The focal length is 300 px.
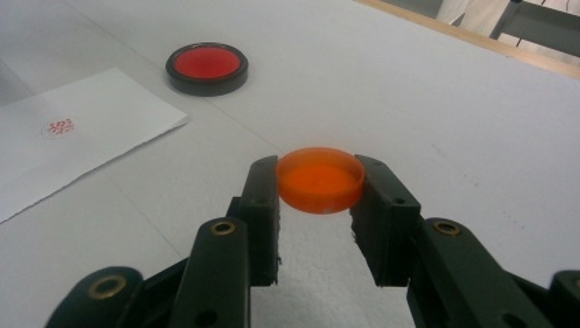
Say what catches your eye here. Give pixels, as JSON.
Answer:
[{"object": "shallow orange cap", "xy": [319, 179]}]

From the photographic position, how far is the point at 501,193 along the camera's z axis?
19.4 cm

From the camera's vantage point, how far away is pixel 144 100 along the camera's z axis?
23.1cm

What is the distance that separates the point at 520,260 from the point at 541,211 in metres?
0.046

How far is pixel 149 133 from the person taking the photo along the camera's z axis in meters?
0.206

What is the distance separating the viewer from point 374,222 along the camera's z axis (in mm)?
80

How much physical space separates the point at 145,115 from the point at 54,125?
0.060 m

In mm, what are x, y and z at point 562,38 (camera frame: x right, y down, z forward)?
(1105, -504, 1197)

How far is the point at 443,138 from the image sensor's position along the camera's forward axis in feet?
0.745

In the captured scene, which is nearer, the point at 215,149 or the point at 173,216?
the point at 173,216

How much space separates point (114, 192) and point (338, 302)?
13.8 centimetres

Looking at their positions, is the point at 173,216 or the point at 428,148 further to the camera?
the point at 428,148

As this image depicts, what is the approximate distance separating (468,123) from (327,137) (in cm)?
12.2

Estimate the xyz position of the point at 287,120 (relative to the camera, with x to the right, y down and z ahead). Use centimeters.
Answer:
(-0.1, -3.3, 22.8)

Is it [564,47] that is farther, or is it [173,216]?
[564,47]

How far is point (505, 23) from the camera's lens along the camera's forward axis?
1.280 m

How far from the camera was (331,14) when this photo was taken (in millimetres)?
379

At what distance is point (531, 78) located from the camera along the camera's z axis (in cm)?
30.2
